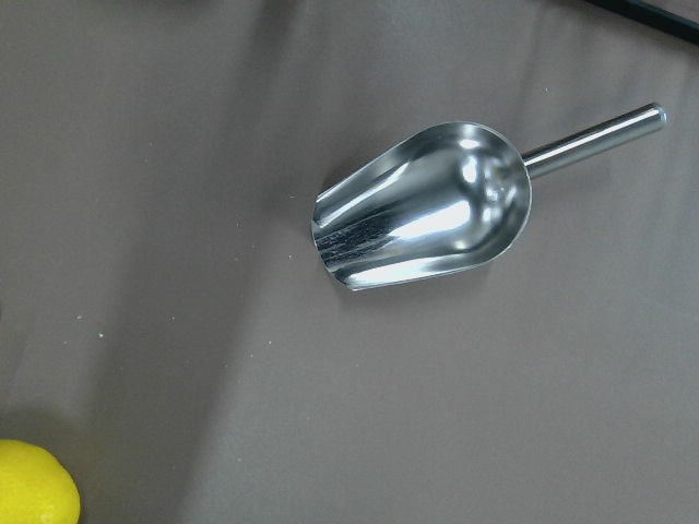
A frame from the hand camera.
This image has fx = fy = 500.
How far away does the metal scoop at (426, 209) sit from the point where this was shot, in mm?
346 mm, roughly.
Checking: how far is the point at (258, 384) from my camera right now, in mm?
Looks like 359 mm.
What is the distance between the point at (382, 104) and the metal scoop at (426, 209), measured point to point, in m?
approx 0.084 m
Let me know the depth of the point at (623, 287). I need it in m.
Its depth is about 0.372 m.
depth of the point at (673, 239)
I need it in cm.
Close to 37.4 cm.
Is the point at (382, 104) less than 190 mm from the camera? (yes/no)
No.
